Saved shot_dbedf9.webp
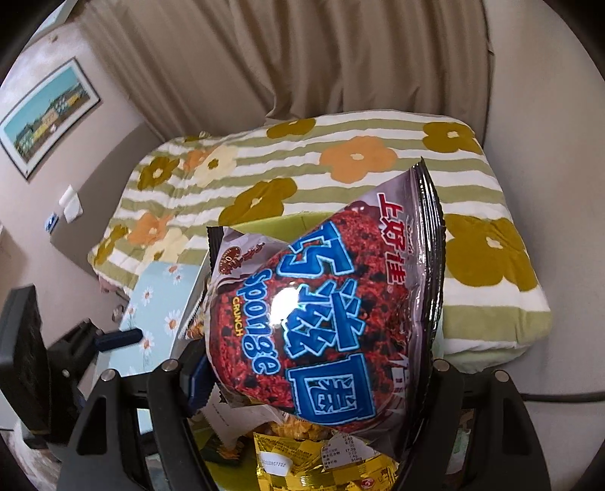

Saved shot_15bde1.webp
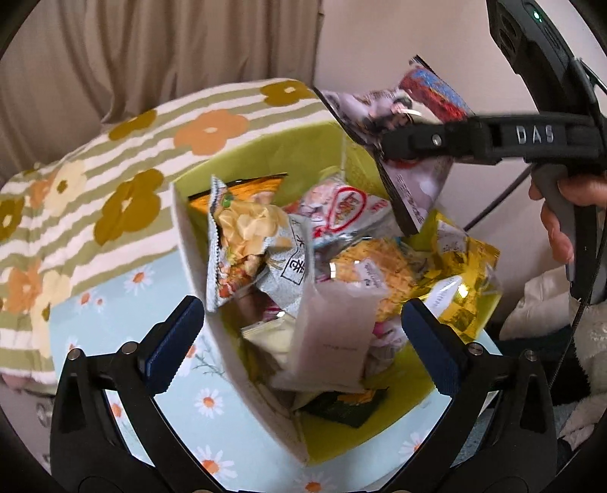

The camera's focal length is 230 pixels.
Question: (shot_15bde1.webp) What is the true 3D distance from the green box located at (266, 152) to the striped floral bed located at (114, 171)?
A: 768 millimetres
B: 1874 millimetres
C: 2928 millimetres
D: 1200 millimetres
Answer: A

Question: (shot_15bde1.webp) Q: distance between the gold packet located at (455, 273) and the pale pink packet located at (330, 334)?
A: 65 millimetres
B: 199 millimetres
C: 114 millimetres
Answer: C

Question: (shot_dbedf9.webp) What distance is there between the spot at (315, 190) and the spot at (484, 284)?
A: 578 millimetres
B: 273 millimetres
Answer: A

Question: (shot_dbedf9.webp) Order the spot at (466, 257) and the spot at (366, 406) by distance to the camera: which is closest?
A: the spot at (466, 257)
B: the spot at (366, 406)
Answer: B

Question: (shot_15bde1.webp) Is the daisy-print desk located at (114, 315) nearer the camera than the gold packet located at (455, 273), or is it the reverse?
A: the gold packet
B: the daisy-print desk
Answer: A

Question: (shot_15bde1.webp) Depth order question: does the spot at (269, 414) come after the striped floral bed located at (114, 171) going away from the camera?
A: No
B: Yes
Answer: A

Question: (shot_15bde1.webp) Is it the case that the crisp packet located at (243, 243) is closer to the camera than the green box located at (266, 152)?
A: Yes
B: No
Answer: A

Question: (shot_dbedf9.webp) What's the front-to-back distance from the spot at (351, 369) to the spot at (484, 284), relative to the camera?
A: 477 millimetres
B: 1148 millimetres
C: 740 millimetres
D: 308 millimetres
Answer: D

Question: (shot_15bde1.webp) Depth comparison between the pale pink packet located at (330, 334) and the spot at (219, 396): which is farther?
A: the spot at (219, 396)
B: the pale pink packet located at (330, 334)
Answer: A

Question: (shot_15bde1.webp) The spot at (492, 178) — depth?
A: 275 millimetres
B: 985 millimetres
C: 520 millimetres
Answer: C

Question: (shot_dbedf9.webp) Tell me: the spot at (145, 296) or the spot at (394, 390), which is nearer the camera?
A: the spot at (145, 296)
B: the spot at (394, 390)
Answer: B

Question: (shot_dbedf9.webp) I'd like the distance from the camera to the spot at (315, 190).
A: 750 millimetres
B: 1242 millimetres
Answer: A

